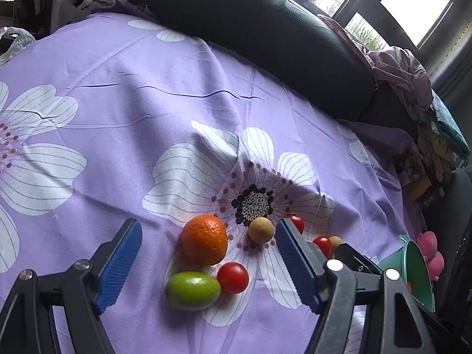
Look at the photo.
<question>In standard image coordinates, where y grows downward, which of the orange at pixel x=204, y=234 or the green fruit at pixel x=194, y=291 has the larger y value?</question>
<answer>the green fruit</answer>
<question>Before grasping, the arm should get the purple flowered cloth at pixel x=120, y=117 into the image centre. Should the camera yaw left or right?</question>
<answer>left</answer>
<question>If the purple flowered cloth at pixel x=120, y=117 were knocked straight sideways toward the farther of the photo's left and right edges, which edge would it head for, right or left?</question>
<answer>right</answer>
